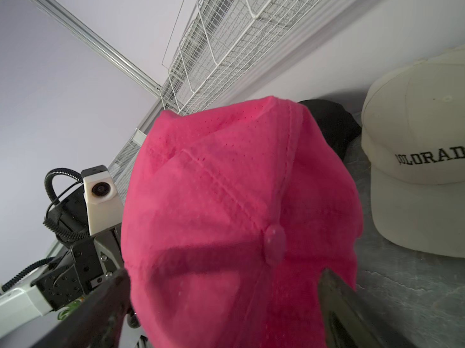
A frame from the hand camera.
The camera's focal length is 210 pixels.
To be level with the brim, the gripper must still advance 11.7 cm.
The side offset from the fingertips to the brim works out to 25.8 cm right.
